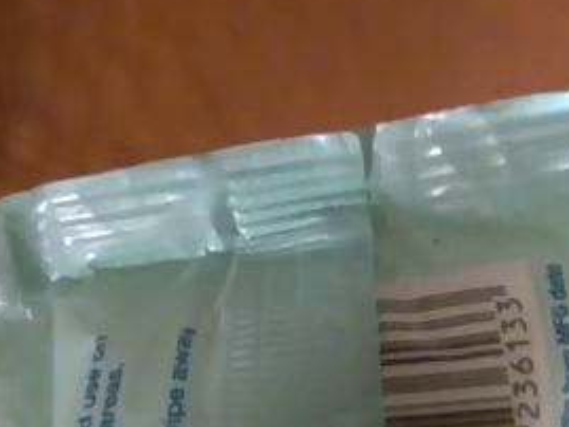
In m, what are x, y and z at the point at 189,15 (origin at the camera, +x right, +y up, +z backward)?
(-0.047, 0.099, -0.349)

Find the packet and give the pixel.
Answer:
(288, 341)

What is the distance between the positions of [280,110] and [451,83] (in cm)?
9.3

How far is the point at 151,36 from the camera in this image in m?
0.35

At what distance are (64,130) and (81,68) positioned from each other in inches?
1.25

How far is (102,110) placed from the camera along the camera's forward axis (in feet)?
1.16

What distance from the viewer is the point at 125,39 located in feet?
1.14

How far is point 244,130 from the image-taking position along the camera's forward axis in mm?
359

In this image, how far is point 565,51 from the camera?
36.5cm

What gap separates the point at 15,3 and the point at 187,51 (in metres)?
0.08

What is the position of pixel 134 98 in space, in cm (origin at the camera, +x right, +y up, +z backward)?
(-7.5, 5.8, -35.3)

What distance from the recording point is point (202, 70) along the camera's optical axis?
353 millimetres

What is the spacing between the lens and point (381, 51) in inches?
14.10

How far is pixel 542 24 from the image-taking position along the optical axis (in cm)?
36.2
